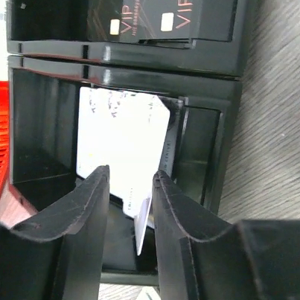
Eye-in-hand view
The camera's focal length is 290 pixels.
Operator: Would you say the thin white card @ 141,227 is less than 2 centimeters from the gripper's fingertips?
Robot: no
